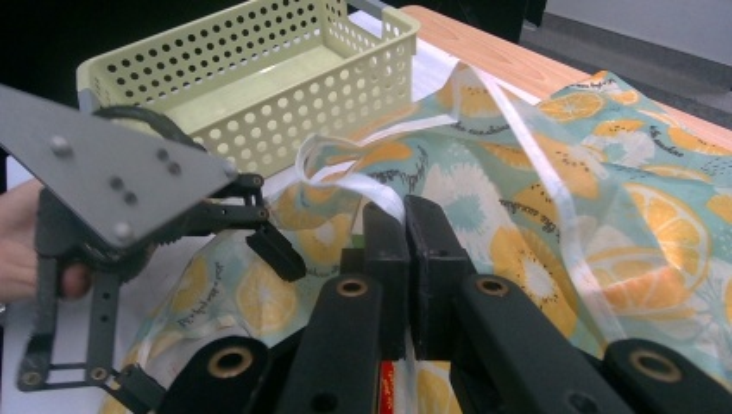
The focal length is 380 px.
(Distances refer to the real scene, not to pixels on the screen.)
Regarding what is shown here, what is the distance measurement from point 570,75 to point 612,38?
1.398m

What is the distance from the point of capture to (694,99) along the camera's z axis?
1.277 meters

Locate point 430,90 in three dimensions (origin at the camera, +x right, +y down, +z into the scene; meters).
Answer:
(0.072, -0.127, 0.411)

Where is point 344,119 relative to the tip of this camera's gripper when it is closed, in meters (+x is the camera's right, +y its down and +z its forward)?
(-0.029, -0.090, 0.247)

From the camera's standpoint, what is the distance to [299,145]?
350 millimetres

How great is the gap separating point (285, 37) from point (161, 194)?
15.00 inches

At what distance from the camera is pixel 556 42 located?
1.630 meters

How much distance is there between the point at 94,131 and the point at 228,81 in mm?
356

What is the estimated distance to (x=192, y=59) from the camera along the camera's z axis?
0.438m

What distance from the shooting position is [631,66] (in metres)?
1.440

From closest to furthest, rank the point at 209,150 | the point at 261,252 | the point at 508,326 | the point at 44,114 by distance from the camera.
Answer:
the point at 508,326 < the point at 44,114 < the point at 261,252 < the point at 209,150

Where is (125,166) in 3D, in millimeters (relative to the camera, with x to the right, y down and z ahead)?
(-98, -16, 152)

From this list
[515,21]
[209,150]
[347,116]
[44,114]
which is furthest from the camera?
[515,21]

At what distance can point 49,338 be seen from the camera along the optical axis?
15.9 centimetres

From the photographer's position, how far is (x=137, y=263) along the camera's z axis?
0.613 feet

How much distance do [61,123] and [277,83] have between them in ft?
1.120

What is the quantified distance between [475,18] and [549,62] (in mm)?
1067

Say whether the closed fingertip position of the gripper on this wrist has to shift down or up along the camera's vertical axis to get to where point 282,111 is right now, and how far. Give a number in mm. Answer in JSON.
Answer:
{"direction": "up", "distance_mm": 87}

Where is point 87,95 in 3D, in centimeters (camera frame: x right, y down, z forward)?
(-25.5, -10.2, 34.2)

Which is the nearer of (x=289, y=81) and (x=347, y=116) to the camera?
(x=347, y=116)

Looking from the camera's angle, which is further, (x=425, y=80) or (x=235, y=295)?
(x=425, y=80)

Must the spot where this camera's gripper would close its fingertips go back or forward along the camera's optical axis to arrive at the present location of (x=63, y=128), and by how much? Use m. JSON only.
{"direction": "forward", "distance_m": 0.028}

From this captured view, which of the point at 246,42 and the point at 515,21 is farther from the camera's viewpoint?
the point at 515,21

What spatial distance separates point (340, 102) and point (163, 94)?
24.9cm

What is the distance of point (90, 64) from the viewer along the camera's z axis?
38.5 centimetres

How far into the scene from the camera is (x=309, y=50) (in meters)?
0.499

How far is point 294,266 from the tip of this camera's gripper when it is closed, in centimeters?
13.1
